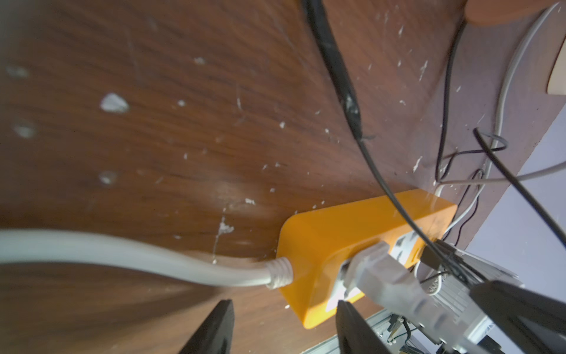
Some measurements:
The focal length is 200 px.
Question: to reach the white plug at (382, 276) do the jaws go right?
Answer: Yes.

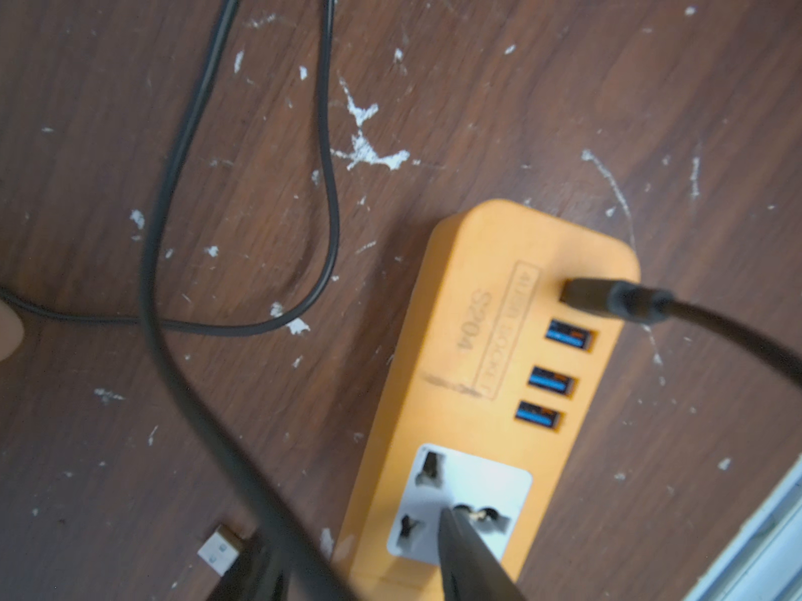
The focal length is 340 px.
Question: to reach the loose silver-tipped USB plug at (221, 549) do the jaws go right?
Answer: No.

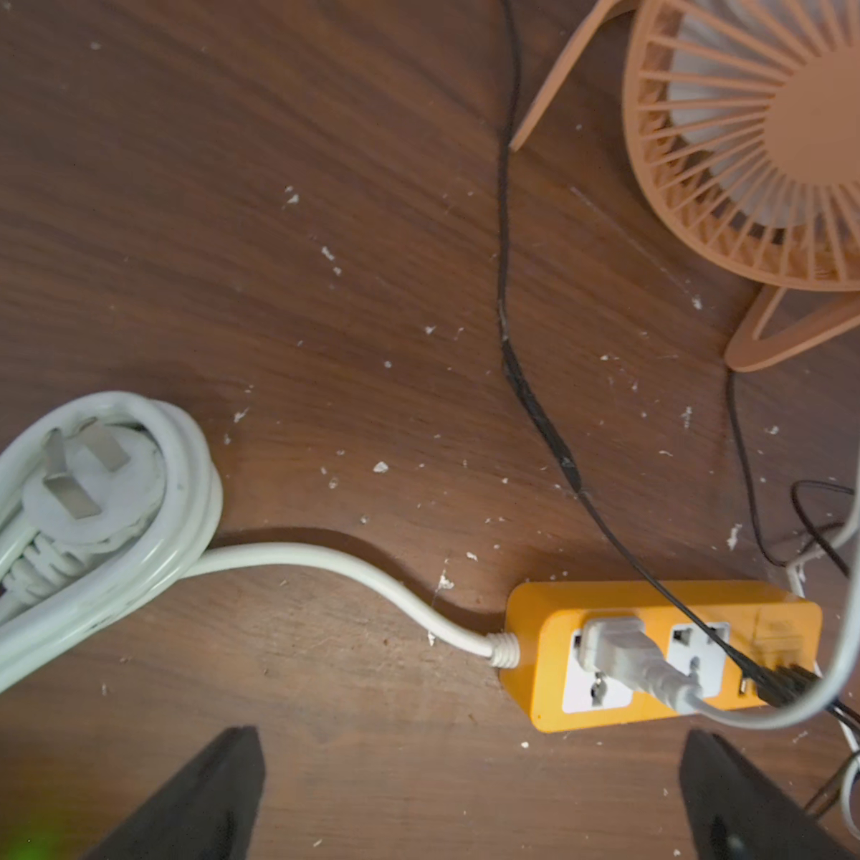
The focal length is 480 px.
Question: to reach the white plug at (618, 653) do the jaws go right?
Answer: Yes.

